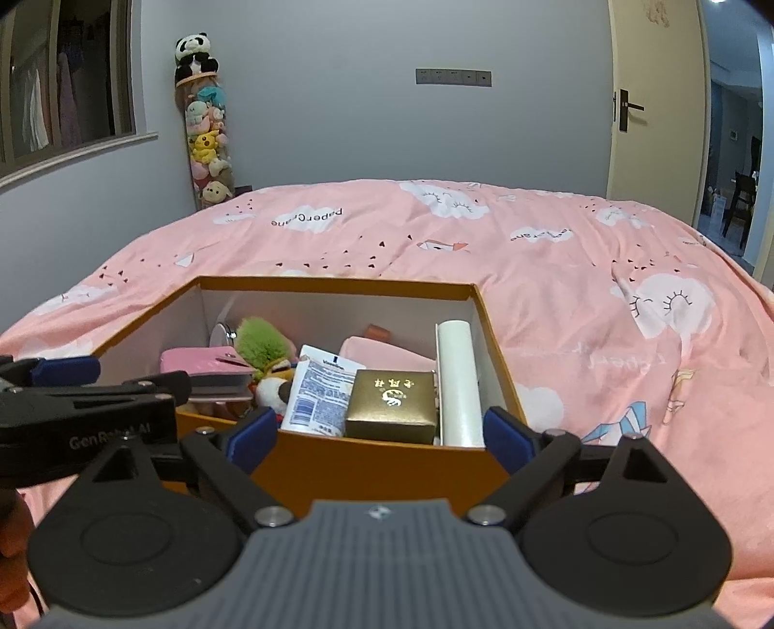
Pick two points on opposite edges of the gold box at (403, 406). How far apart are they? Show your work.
True size ≈ 5.9 cm
Endpoints: (348, 405), (435, 408)
Apparent size = √((435 - 348)² + (408 - 405)²) = 87 px
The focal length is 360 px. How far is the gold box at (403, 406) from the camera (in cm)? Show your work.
Depth = focal length · true size / apparent size = 360 · 5.9 / 87 = 24.4 cm
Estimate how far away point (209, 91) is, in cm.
166.7
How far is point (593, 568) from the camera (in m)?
0.039
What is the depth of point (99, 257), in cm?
131.5
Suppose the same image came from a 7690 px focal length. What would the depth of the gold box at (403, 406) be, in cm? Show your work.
Depth = focal length · true size / apparent size = 7690 · 5.9 / 87 = 521.5 cm
